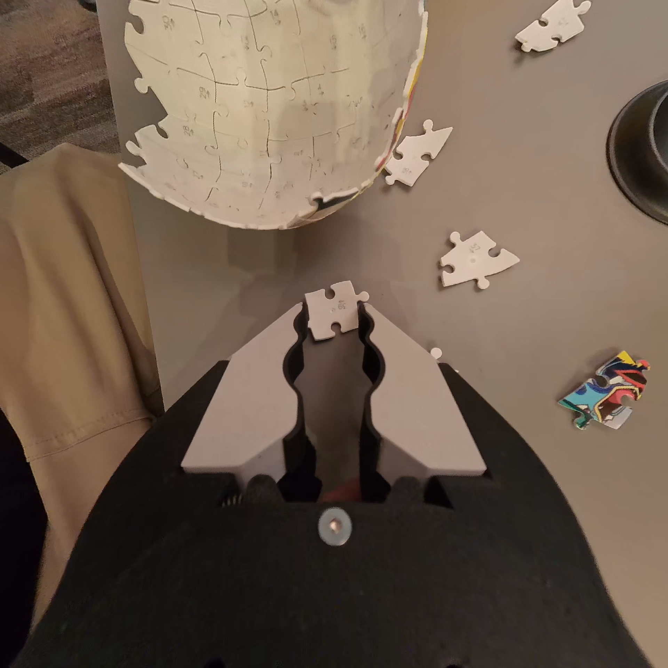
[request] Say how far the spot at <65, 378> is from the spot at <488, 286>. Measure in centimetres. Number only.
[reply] 26.0
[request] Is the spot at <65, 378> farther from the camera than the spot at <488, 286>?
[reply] Yes
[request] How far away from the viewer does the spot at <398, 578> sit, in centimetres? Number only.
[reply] 4.4
